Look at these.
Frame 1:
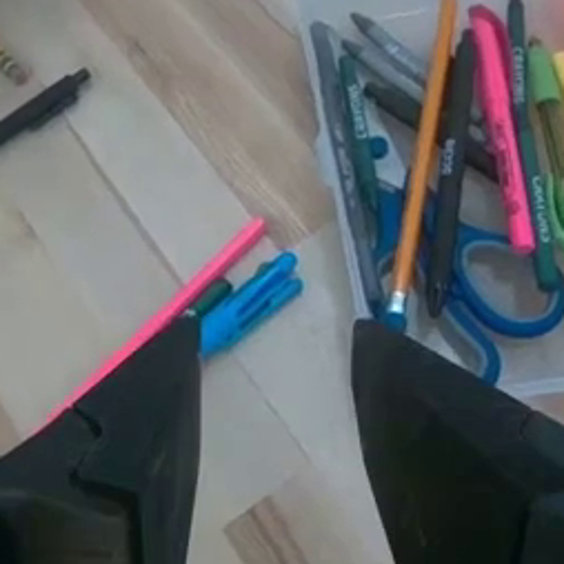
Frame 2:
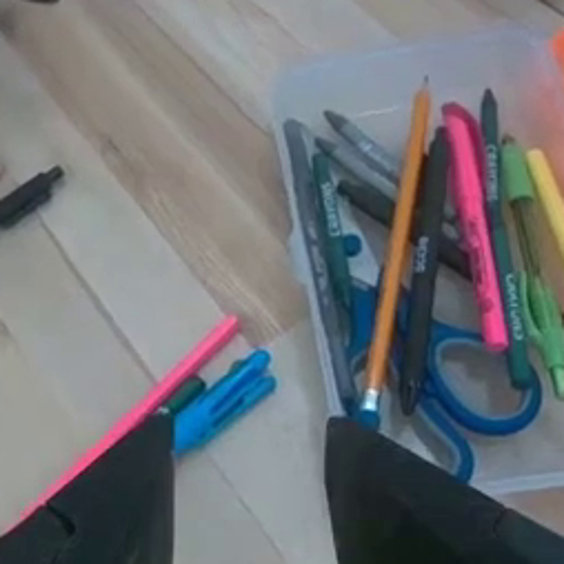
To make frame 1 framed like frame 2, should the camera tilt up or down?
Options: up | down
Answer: up
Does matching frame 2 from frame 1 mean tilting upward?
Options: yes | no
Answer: yes
